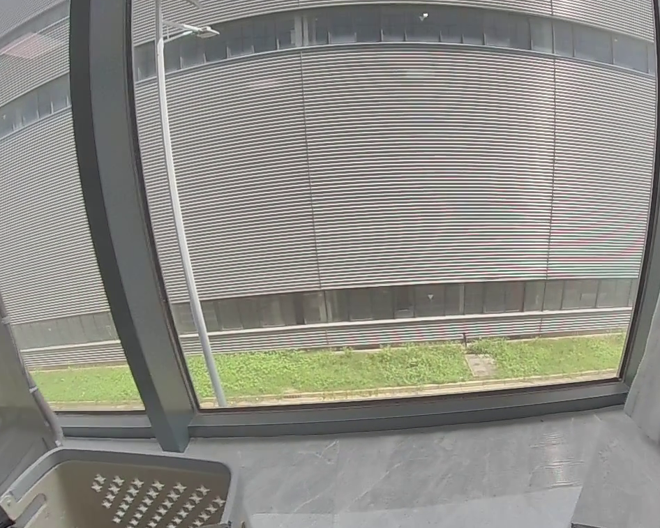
When you look at this photo, can you tell me which of the two, the basket at (125, 496) or the surface at (81, 186), is positioned farther away from the camera that took it? Answer in a sentence.
Answer: My answer is the surface at (81, 186).
Tell me how far into the scene the surface at (190, 152) sits, measured from the camera. I need it in centimetres. Answer in a sentence.
Answer: I'd say 93.5 centimeters.
Find the depth of the surface at (201, 135). I need it in centimetres. Answer in a sentence.
Answer: Its depth is about 92.3 centimeters.
Estimate the distance from the camera to the surface at (517, 402). I need it in centimetres. Tell me briefly.
Answer: Estimated at 93.4 centimeters.
what is distance of the surface at (534, 427) to the camera
I need it in centimetres. Answer in a sentence.
Answer: The camera is 86.2 centimeters from the surface at (534, 427).
